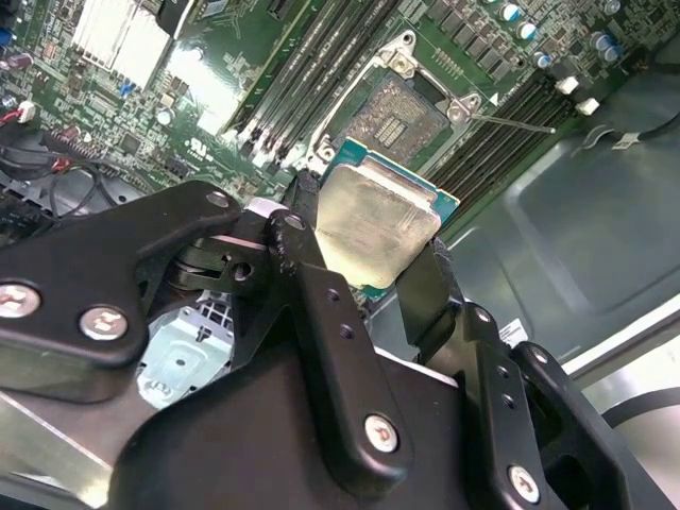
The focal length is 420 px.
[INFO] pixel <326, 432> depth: 63 mm
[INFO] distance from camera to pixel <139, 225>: 82 mm
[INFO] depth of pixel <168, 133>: 276 mm
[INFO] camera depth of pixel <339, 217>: 142 mm
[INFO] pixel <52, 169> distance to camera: 279 mm
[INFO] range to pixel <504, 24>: 235 mm
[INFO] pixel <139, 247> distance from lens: 77 mm
